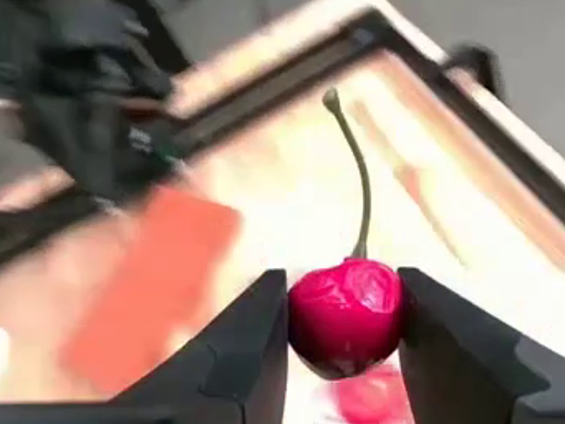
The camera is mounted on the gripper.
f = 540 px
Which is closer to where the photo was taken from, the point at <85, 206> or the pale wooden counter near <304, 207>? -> the pale wooden counter near <304, 207>
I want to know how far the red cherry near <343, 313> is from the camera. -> 9.0 cm
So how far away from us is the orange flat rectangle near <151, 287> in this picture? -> 60.0 cm
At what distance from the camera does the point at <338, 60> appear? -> 71.1 cm
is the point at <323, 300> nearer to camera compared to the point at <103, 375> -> yes
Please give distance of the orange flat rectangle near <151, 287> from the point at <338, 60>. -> 37.6 cm
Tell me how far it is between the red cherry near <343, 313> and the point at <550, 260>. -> 42.6 cm
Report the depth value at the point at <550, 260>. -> 45.5 cm
